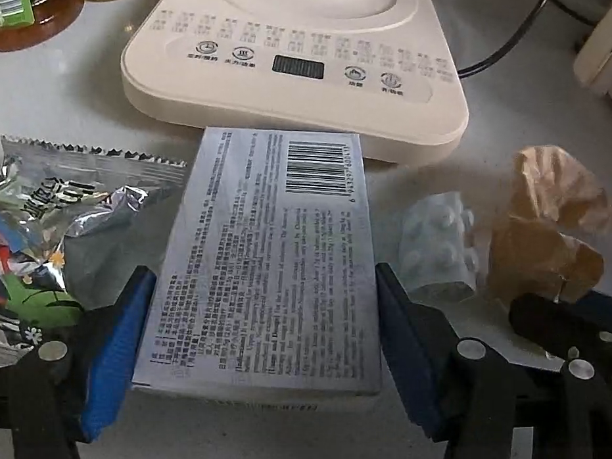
How much jaw opening does the barcode @ (317, 167) require? In inches, please. Roughly is fine.
1
In three-dimensional space, how far apart are the cream appliance @ (277, 31) and the foil snack wrapper @ (68, 220)? In inches, please. Roughly is fine.
6
Which has the lower depth value, the barcode @ (317, 167) or the foil snack wrapper?
foil snack wrapper
